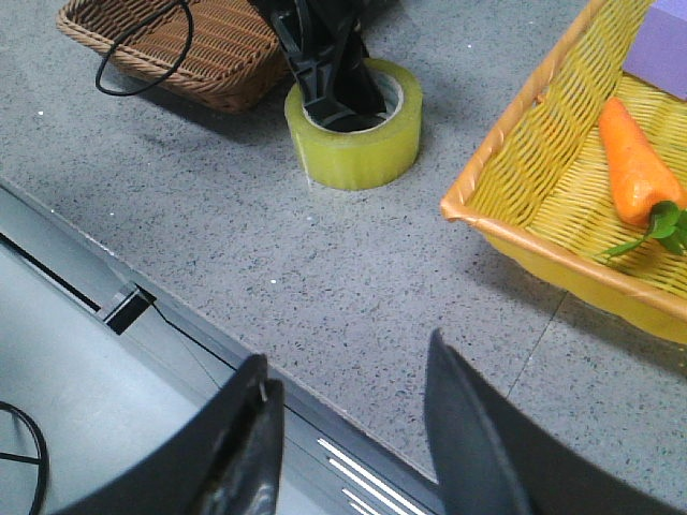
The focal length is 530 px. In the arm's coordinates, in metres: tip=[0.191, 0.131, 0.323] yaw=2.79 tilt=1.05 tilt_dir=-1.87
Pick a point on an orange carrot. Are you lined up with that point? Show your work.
Orange carrot: pixel (642, 181)
Going straight down, the gripper lands: below the picture
Gap right in the picture ≈ 0.175 m
Gap up in the picture ≈ 0.196 m
Picture right, in the arm's axes = (cos(yaw), sin(yaw)) = (cos(2.79), sin(2.79)) = (-0.939, 0.344)
Picture up, in the arm's axes = (-sin(yaw), cos(yaw)) = (-0.344, -0.939)
Move = gap right * picture right + gap up * picture up = 0.175 * (-0.939, 0.344) + 0.196 * (-0.344, -0.939) = (-0.232, -0.124) m
Goal = tip + move = (0.191, 0.131) + (-0.232, -0.124) = (-0.041, 0.007) m
Distance to move = sqrt((-0.232)^2 + (-0.124)^2) = 0.263 m
Lined up (within 0.02 m)? 0.263 >= 0.02, so no
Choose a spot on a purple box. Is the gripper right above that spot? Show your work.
Purple box: pixel (657, 58)
Going straight down, the gripper lands: below the picture
Gap right in the picture ≈ 0.240 m
Gap up in the picture ≈ 0.339 m
Picture right, in the arm's axes = (cos(yaw), sin(yaw)) = (cos(2.79), sin(2.79)) = (-0.939, 0.344)
Picture up, in the arm's axes = (-sin(yaw), cos(yaw)) = (-0.344, -0.939)
Move = gap right * picture right + gap up * picture up = 0.240 * (-0.939, 0.344) + 0.339 * (-0.344, -0.939) = (-0.342, -0.236) m
Goal = tip + move = (0.191, 0.131) + (-0.342, -0.236) = (-0.151, -0.105) m
Distance to move = sqrt((-0.342)^2 + (-0.236)^2) = 0.416 m
Lined up (within 0.02 m)? 0.416 >= 0.02, so no
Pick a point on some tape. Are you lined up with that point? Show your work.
Tape: pixel (361, 160)
Going straight down, the gripper lands: below the picture
Gap right in the picture ≈ -0.004 m
Gap up in the picture ≈ 0.267 m
Picture right, in the arm's axes = (cos(yaw), sin(yaw)) = (cos(2.79), sin(2.79)) = (-0.939, 0.344)
Picture up, in the arm's axes = (-sin(yaw), cos(yaw)) = (-0.344, -0.939)
Move = gap right * picture right + gap up * picture up = -0.004 * (-0.939, 0.344) + 0.267 * (-0.344, -0.939) = (-0.088, -0.252) m
Goal = tip + move = (0.191, 0.131) + (-0.088, -0.252) = (0.103, -0.121) m
Distance to move = sqrt((-0.088)^2 + (-0.252)^2) = 0.267 m
Lined up (within 0.02 m)? 0.267 >= 0.02, so no
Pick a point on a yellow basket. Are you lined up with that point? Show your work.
Yellow basket: pixel (530, 188)
Going straight down, the gripper lands: below the picture
Gap right in the picture ≈ 0.113 m
Gap up in the picture ≈ 0.215 m
Picture right, in the arm's axes = (cos(yaw), sin(yaw)) = (cos(2.79), sin(2.79)) = (-0.939, 0.344)
Picture up, in the arm's axes = (-sin(yaw), cos(yaw)) = (-0.344, -0.939)
Move = gap right * picture right + gap up * picture up = 0.113 * (-0.939, 0.344) + 0.215 * (-0.344, -0.939) = (-0.180, -0.163) m
Goal = tip + move = (0.191, 0.131) + (-0.180, -0.163) = (0.011, -0.032) m
Distance to move = sqrt((-0.180)^2 + (-0.163)^2) = 0.243 m
Lined up (within 0.02 m)? 0.243 >= 0.02, so no
